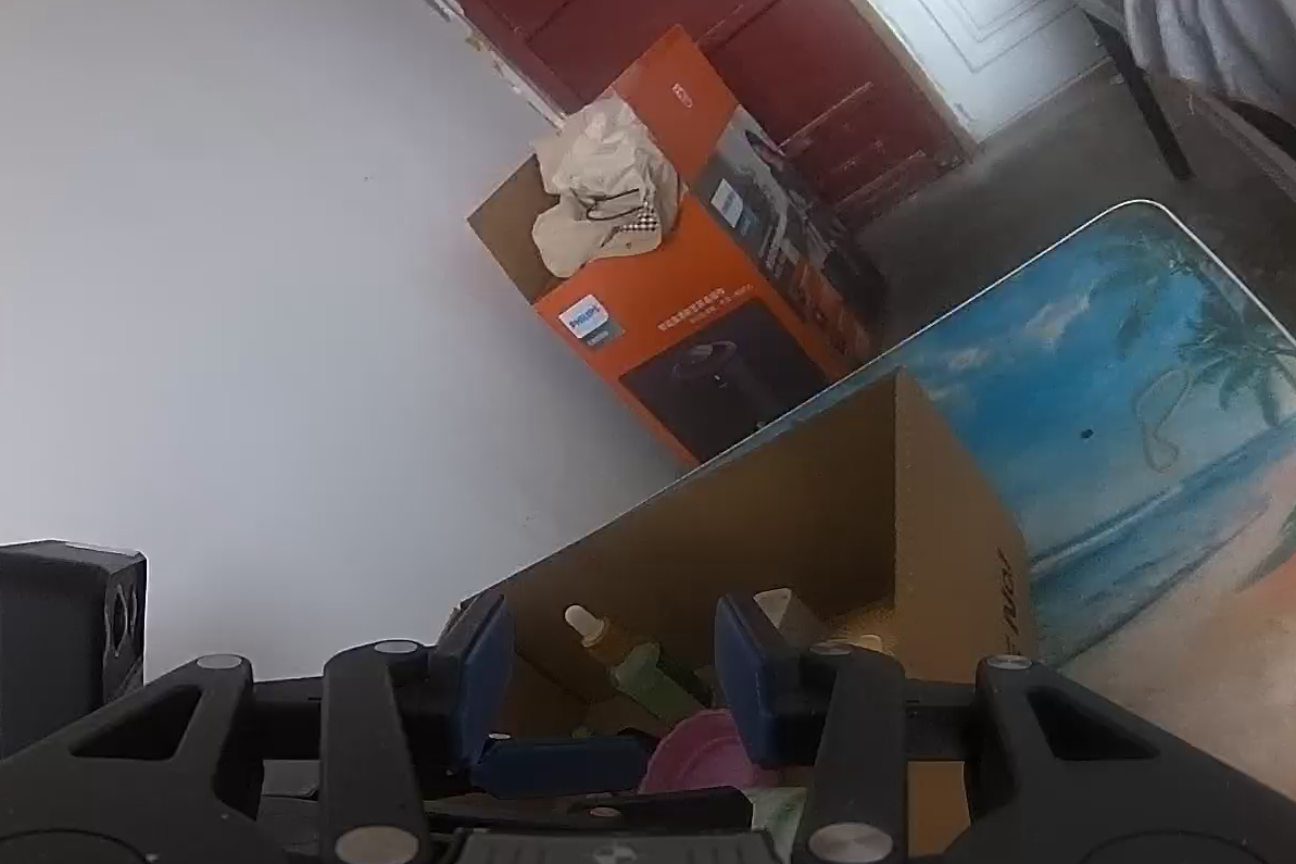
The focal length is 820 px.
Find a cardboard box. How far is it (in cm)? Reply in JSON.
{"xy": [727, 327], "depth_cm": 138.1}
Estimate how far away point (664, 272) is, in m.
1.34
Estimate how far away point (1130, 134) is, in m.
1.31
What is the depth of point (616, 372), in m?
1.53
